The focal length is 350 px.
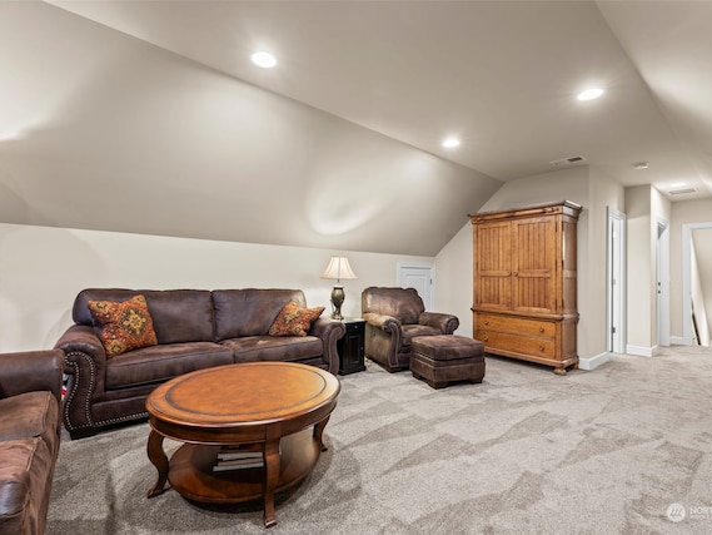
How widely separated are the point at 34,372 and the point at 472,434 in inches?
104

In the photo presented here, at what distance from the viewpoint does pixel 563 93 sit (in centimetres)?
264

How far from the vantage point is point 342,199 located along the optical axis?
13.4 ft

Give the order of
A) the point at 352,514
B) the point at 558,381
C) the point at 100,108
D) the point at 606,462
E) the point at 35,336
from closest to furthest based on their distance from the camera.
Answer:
the point at 352,514 < the point at 606,462 < the point at 100,108 < the point at 35,336 < the point at 558,381

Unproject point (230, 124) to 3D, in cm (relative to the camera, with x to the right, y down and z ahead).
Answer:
(-103, -118, 288)

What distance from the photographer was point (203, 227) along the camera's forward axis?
12.0 feet

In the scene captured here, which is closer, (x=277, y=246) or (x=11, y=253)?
(x=11, y=253)

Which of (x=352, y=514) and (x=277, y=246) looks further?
(x=277, y=246)

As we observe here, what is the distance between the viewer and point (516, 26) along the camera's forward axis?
75.6 inches

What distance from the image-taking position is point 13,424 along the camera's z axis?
145cm

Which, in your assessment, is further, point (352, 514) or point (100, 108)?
point (100, 108)

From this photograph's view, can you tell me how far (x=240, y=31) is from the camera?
2050 mm

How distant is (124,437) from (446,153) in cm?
397

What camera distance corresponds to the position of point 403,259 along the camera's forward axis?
18.0 feet

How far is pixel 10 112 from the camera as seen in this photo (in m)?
2.28

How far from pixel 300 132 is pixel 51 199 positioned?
6.94 ft

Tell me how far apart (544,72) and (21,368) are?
3623 mm

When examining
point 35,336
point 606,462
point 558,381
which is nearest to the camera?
point 606,462

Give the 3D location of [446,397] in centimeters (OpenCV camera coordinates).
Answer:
(82, 118, 313)

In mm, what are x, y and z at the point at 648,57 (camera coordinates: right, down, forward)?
(1775, -1274, 2086)

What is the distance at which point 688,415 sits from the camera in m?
2.78

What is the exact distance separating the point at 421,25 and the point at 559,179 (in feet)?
11.2

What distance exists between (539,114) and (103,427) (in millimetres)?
4188
